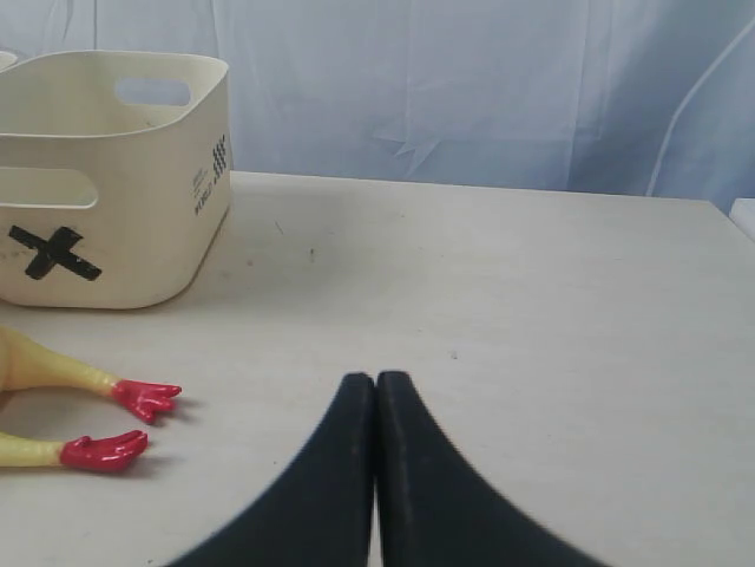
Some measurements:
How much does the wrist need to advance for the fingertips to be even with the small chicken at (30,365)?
About 8.7 in.
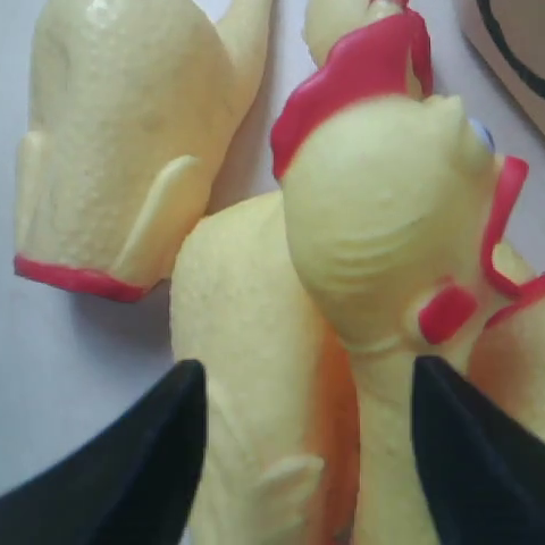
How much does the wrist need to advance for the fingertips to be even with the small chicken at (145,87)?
About 3.9 in.
